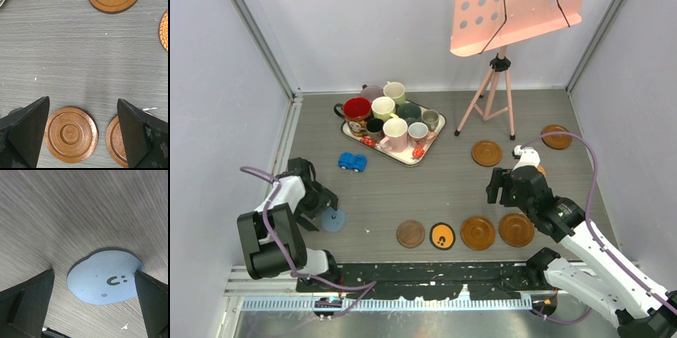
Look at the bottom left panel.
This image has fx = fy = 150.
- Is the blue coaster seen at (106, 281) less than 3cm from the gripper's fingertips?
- Yes
